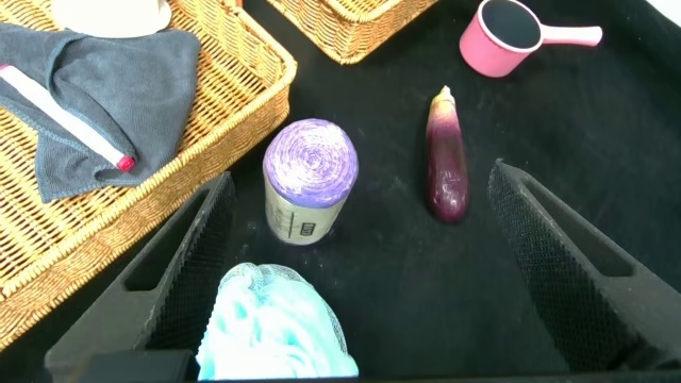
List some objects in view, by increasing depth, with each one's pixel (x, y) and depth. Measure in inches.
- light blue mesh sponge: [267, 321], 8.1 in
- wicker basket: [48, 252], 8.5 in
- purple lidded container: [311, 167], 8.8 in
- white stick: [32, 90], 11.2 in
- gray cloth: [138, 94], 12.1 in
- purple eggplant: [448, 192], 13.0 in
- wicker basket: [347, 31], 14.3 in
- pink cup with handle: [501, 34], 17.2 in

